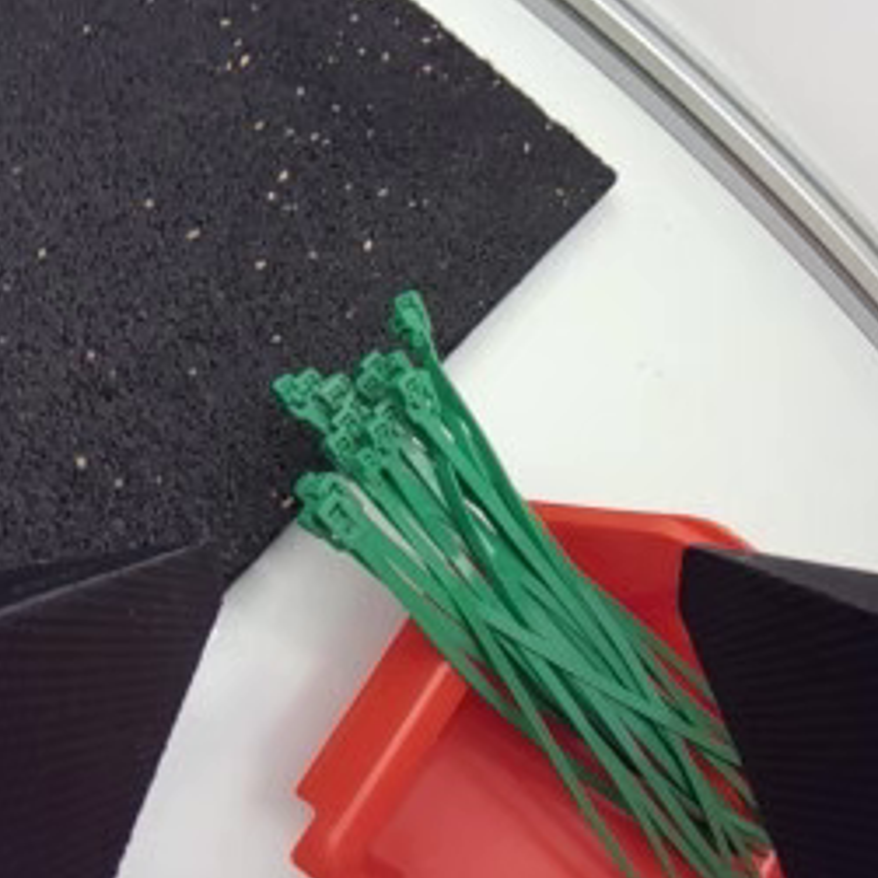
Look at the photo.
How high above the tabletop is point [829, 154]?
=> 45 millimetres
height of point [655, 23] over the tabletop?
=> 34 millimetres
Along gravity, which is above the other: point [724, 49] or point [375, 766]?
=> point [375, 766]
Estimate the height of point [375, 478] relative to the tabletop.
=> 80 millimetres
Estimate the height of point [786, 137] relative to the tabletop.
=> 35 millimetres
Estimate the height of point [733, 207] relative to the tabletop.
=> 0 millimetres
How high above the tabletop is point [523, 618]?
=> 71 millimetres
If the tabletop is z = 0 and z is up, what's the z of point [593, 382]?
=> 0 millimetres
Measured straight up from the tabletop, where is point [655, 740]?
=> 54 millimetres
